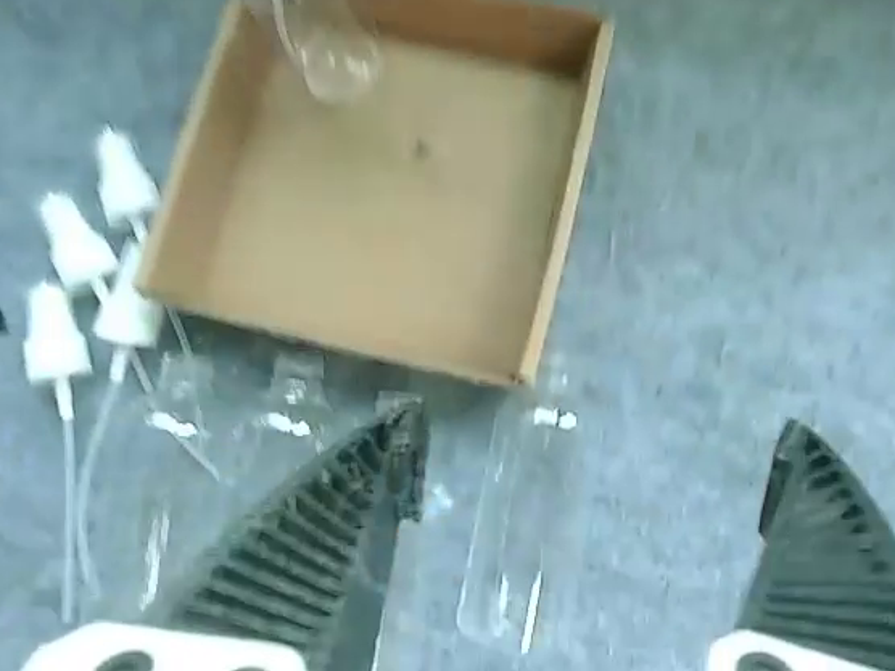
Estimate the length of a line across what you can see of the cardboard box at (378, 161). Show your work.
Real size ≈ 15.1 cm
Endpoints: (189, 117), (574, 207)
Apparent size = sqrt((574 - 189)^2 + (207 - 117)^2) = 395 px
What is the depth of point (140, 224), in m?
0.30
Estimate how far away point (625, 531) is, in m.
0.28
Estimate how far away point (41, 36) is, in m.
0.33
